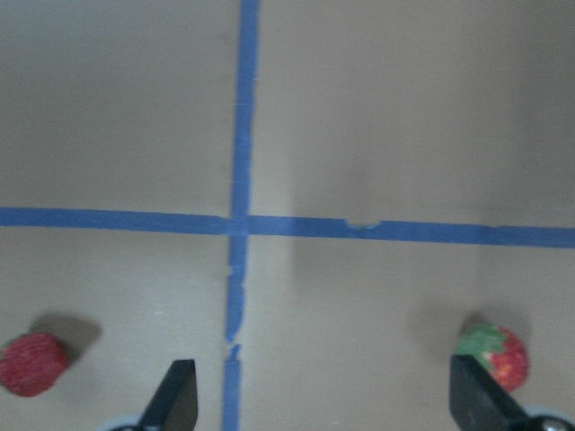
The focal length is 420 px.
Question: Please estimate the fingertips' distance from the red strawberry at [32, 359]. I need it in millimetres.
Answer: Approximately 143mm.

